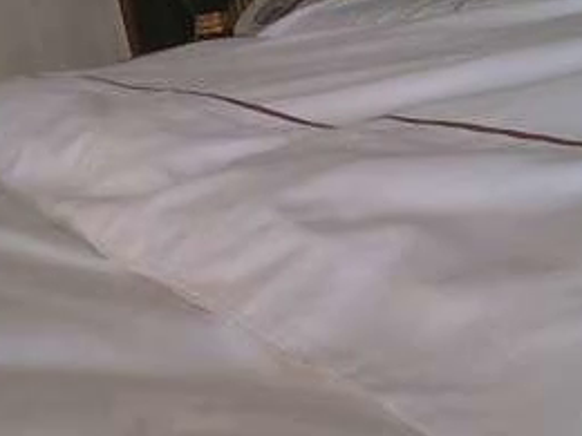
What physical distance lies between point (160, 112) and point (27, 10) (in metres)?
2.864

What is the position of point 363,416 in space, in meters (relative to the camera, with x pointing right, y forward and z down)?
(0.027, 0.320, 0.074)

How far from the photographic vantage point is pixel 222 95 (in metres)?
0.767

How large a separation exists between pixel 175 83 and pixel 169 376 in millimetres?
556

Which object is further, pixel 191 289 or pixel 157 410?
pixel 191 289

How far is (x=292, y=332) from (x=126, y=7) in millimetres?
3295

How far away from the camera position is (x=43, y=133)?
937 mm

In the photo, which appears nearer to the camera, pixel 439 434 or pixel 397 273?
pixel 439 434

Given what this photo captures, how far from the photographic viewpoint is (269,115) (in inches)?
27.55

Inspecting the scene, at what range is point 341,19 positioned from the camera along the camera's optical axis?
5.119ft

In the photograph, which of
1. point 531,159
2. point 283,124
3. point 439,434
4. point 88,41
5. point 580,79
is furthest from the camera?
point 88,41

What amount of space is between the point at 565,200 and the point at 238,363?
0.163 metres

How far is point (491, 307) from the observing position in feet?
1.093

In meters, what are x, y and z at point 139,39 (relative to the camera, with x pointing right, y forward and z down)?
(-0.599, 3.540, -0.700)

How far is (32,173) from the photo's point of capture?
90.3 cm

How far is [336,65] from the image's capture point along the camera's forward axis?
0.769 meters

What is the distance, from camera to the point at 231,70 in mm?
940

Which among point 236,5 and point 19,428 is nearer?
point 19,428

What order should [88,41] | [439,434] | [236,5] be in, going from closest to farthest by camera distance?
[439,434], [236,5], [88,41]

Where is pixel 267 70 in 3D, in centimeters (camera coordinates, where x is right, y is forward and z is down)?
(-2.4, 87.5, -14.2)

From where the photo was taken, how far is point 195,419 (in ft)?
1.139

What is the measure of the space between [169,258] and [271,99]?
0.221 metres

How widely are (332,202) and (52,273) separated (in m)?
0.222
